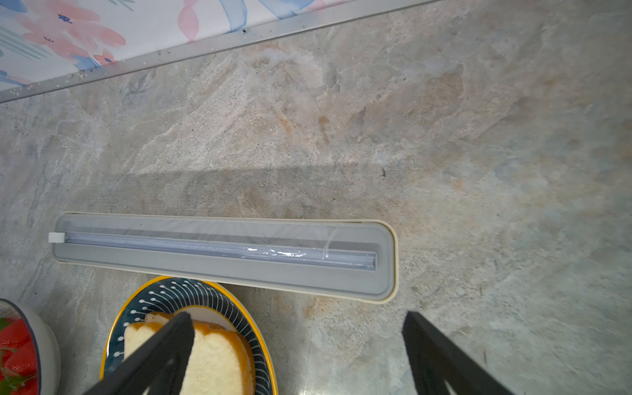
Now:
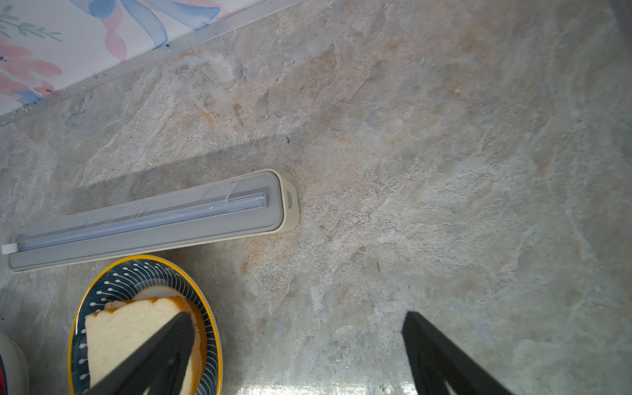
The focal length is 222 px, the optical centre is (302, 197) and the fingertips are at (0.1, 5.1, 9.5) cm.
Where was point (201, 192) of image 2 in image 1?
[288, 229]
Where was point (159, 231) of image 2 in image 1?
[230, 263]
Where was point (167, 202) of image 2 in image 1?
[243, 229]
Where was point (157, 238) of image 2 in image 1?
[225, 269]
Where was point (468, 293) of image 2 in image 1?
out of view
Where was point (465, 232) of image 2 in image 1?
[621, 347]
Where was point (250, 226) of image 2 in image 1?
[349, 289]
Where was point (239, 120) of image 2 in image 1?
[324, 136]
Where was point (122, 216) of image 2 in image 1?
[186, 232]
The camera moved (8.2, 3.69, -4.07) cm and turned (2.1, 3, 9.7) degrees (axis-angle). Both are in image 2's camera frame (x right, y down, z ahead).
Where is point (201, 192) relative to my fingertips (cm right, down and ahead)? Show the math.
Same point in image 1: (288, 229)
Lens distortion: small
Corrected for the turn = (288, 229) rotated by (-2.1, -3, -9.7) degrees = (283, 240)
Disparity in x = 283 − 201 = 82 px
Pixels from centre = 283 − 302 = -19 px
Depth = (focal length × move right − pixels from centre × move ahead) ÷ disparity = (222 × 8.2 − (-19) × (-4.07)) ÷ 82 = (1820.4 − 77.33) ÷ 82 = 1743.07 ÷ 82 = 21.3 cm
Right of the camera = (x − centre x) × depth ÷ focal length = (201 − 302) × 21.3 ÷ 222 = -9.7 cm
Down from the camera = (y − centre y) × depth ÷ focal length = (192 − 197) × 21.3 ÷ 222 = -0.5 cm
From the fingertips = (right, down, depth) − fingertips = (-9.7, -0.5, 21.3) − (0.1, 5.1, 9.5) = (-9.8, -5.6, 11.8) cm
Between the fingers? no
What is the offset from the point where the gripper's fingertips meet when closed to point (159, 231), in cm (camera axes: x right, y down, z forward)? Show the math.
Same point in image 1: (230, 263)
Lens distortion: small
Corrected for the turn = (230, 263) rotated by (-2.1, -3, -9.7) degrees = (229, 286)
Disparity in x = 229 − 159 = 70 px
Pixels from centre = 229 − 302 = -73 px
Depth = (focal length × move right − pixels from centre × move ahead) ÷ disparity = (222 × 8.2 − (-73) × (-4.07)) ÷ 70 = (1820.4 − 297.11) ÷ 70 = 1523.29 ÷ 70 = 21.8 cm
Right of the camera ≈ -14.1 cm
Down from the camera ≈ 3.1 cm
From the fingertips = (right, down, depth) − fingertips = (-14.1, 3.1, 21.8) − (0.1, 5.1, 9.5) = (-14.2, -2.0, 12.3) cm
Between the fingers? no
